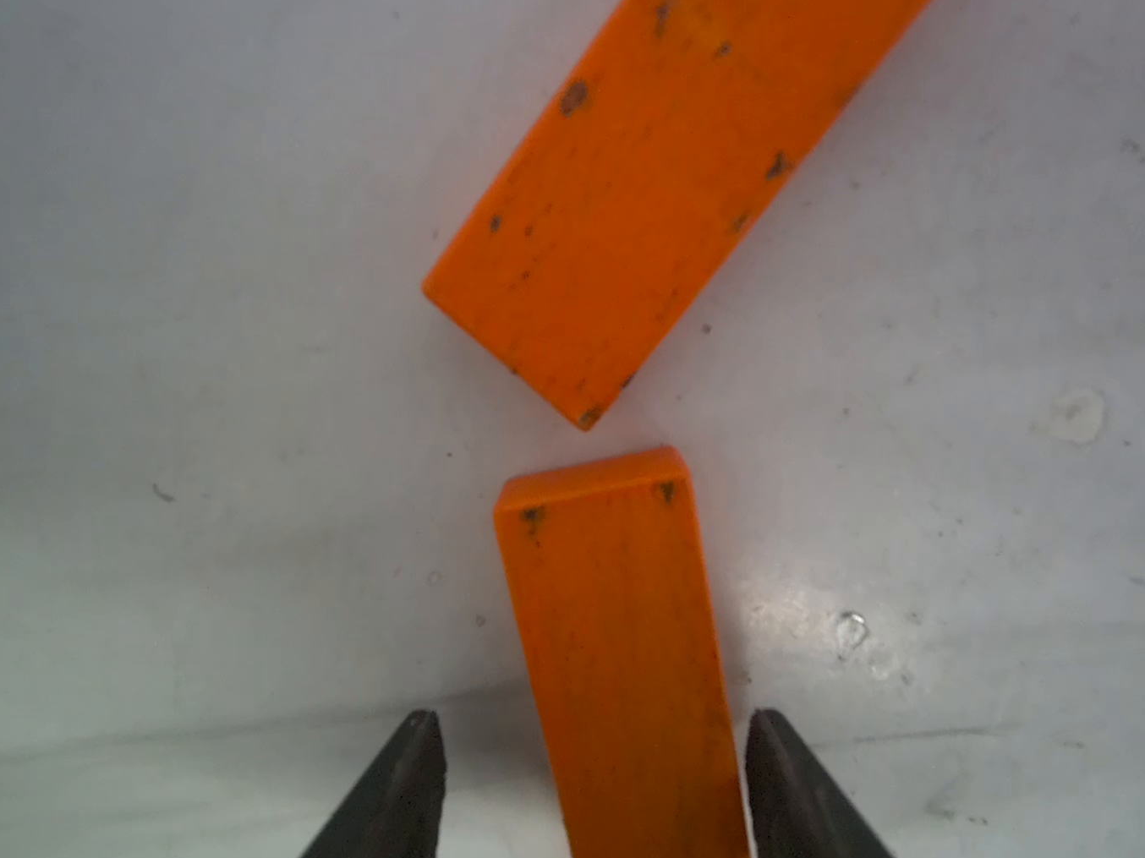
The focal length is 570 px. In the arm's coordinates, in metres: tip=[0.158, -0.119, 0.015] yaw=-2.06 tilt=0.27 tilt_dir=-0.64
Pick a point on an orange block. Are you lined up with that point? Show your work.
Orange block: pixel (617, 675)
Spot straight below the gripper: (580, 736)
Gap right in the image ~ 0.005 m
Gap up in the image ~ 0.016 m
Image right, in the arm's axes = (cos(yaw), sin(yaw)) = (cos(-2.06), sin(-2.06)) = (-0.470, -0.883)
Image up, in the arm's axes = (-sin(yaw), cos(yaw)) = (0.883, -0.470)
Move = gap right * image right + gap up * image up = 0.005 * (-0.470, -0.883) + 0.016 * (0.883, -0.470) = (0.012, -0.012) m
Goal = tip + move = (0.158, -0.119) + (0.012, -0.012) = (0.170, -0.131) m
Length of the move = sqrt(0.012**2 + (-0.012)**2) = 0.017 m
Lined up (within 0.02 m)? 0.017 < 0.02, so yes
